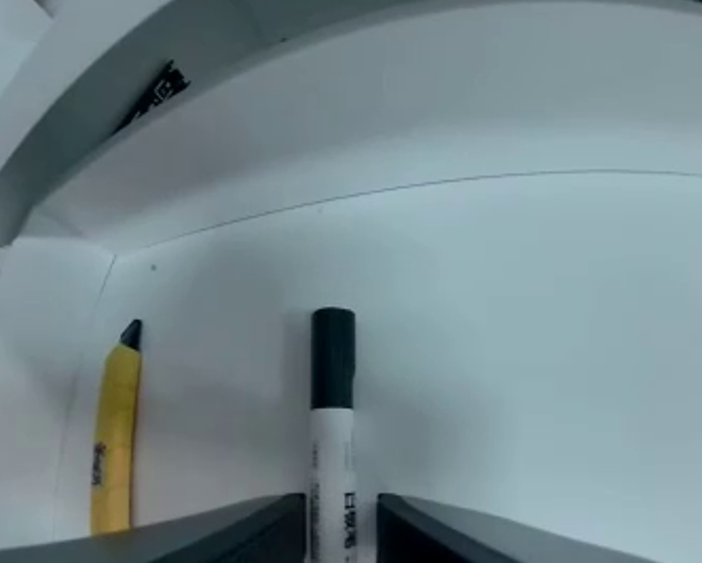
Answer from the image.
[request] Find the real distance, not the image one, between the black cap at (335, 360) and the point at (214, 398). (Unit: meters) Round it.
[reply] about 0.07 meters
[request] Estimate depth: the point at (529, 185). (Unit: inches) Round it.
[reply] about 5 inches
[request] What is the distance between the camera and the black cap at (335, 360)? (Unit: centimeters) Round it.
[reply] about 11 centimeters
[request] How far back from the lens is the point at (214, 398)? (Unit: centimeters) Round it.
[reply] about 14 centimeters
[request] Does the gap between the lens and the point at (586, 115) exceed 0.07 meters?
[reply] yes
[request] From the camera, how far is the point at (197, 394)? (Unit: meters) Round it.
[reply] about 0.14 meters
